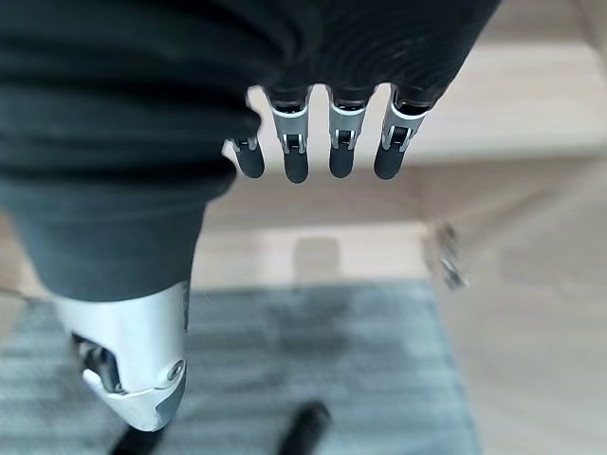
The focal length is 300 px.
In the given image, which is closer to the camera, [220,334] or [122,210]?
[122,210]

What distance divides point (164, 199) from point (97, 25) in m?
0.03

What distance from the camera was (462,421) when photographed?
53.9 cm

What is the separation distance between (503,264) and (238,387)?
1.599 ft

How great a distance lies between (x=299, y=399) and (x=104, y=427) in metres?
0.37

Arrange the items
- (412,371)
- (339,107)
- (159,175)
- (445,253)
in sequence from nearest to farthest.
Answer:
(159,175)
(339,107)
(445,253)
(412,371)

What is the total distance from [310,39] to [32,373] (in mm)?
806

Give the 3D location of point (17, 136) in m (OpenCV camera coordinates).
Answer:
(-0.047, -0.018, 0.051)

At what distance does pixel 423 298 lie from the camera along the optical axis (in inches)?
24.32

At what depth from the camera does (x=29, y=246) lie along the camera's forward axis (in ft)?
0.23

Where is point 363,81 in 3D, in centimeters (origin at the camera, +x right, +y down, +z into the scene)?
(1.9, -4.1, 7.8)

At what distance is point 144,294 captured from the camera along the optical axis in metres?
0.09

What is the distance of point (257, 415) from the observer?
0.56 metres

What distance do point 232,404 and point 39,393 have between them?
38.5 cm

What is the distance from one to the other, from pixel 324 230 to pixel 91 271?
523 millimetres

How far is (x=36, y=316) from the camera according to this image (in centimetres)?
63.2

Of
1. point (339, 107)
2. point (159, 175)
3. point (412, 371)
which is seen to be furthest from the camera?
point (412, 371)

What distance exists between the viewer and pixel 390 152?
0.492 feet

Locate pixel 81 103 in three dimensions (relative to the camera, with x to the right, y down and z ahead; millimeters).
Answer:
(-33, -22, 48)

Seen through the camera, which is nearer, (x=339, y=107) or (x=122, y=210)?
(x=122, y=210)

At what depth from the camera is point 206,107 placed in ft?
0.19

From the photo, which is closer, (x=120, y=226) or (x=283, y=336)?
(x=120, y=226)

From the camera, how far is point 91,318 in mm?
87
